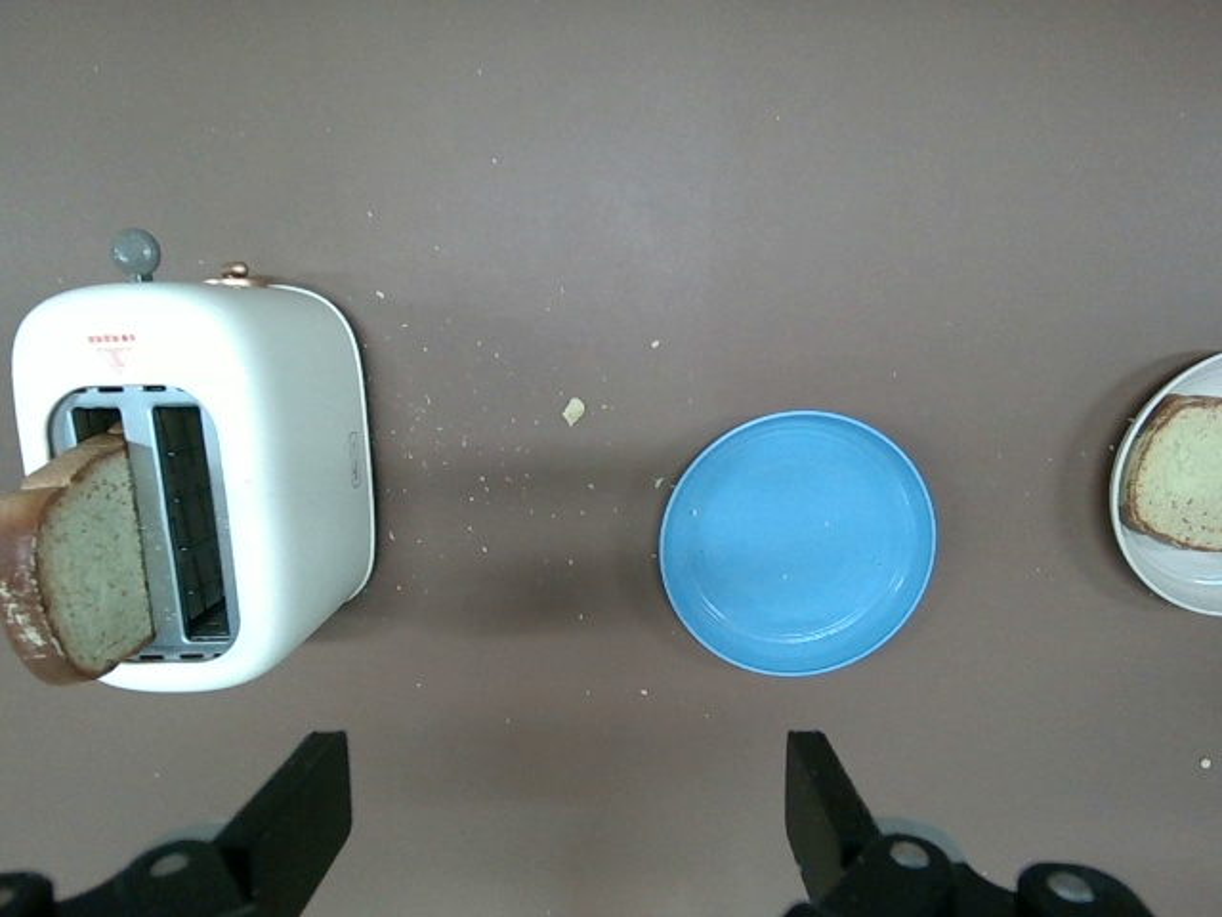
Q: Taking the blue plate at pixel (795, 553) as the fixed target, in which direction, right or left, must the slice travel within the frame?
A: Right
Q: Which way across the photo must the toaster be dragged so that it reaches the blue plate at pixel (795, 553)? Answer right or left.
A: Right
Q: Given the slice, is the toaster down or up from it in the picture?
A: Up
